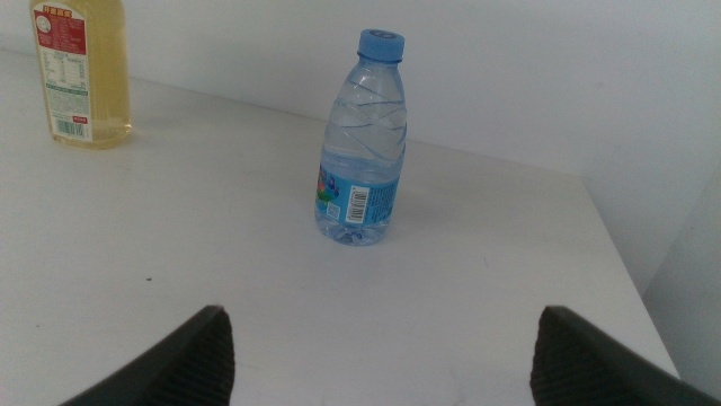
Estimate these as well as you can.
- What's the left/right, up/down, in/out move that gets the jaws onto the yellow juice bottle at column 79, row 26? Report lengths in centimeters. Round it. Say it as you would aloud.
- Left by twenty-four centimetres, then up by seven centimetres, then forward by thirty-four centimetres
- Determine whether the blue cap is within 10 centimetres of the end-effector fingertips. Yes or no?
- No
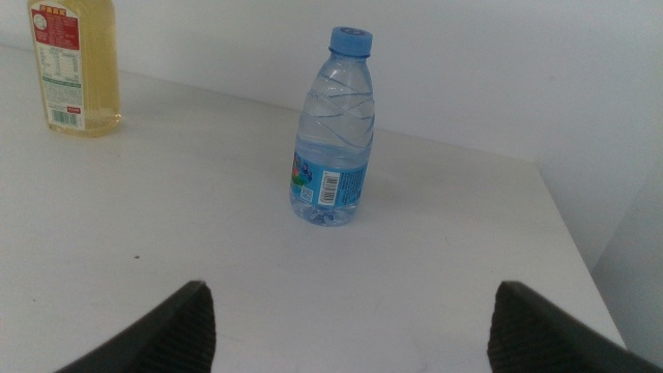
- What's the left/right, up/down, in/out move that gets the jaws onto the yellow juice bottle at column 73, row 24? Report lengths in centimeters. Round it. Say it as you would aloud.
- Left by twenty-four centimetres, then up by seven centimetres, then forward by thirty-four centimetres
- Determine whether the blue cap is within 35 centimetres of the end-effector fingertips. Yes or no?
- Yes
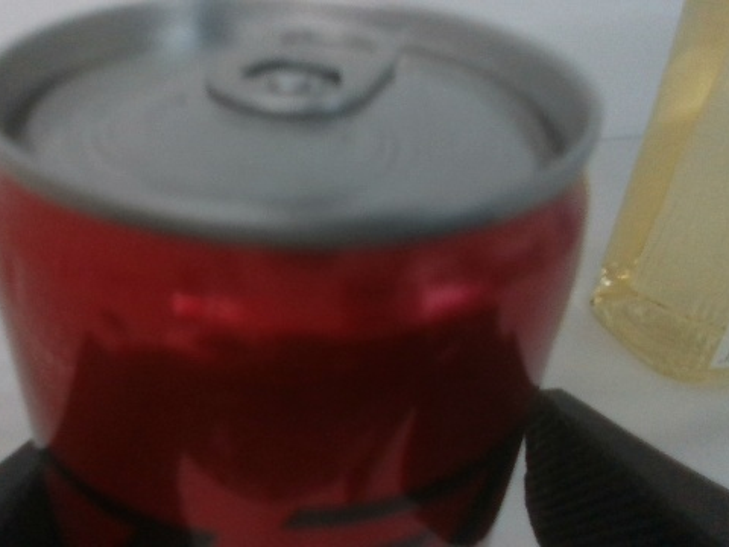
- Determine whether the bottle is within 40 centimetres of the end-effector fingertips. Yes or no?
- Yes
